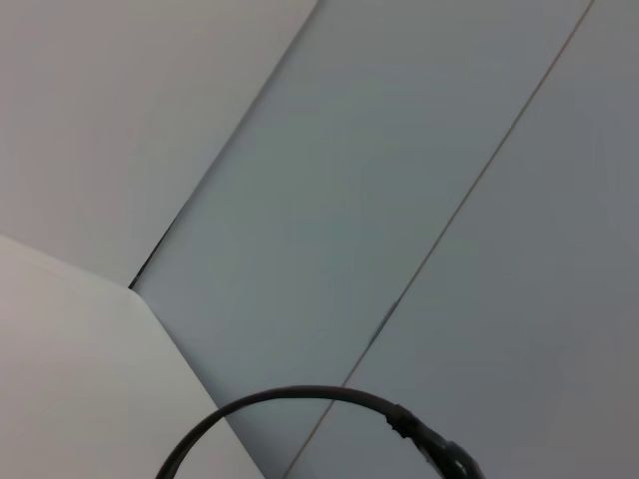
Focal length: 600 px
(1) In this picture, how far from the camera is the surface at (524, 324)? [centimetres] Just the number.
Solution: 48
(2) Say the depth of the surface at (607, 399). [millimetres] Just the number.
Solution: 421
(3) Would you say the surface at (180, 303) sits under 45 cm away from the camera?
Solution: No
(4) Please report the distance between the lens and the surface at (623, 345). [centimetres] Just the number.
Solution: 43
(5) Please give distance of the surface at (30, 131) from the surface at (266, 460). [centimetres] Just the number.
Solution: 45
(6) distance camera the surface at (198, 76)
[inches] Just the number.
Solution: 30
